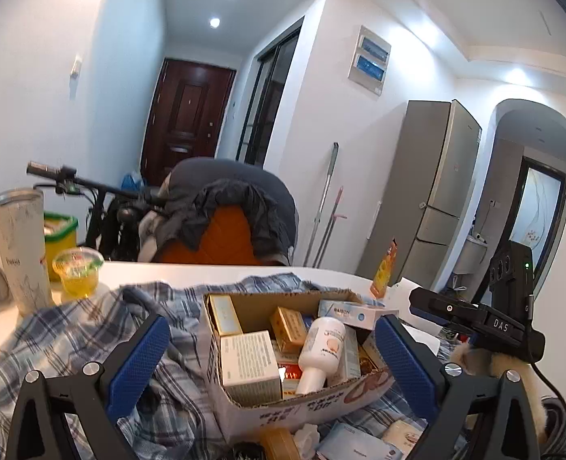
> From the camera's point of view, which is nearer: the yellow soap at pixel (279,450) or the blue plaid cloth at pixel (71,335)?
The yellow soap
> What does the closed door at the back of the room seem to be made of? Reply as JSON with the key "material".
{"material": "wood"}
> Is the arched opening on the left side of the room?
No, it's on the right.
> Which of the white bottle at pixel (319,351) and the cardboard box at pixel (293,402) is at the front, depth-wise?
The cardboard box
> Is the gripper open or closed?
The gripper is open.
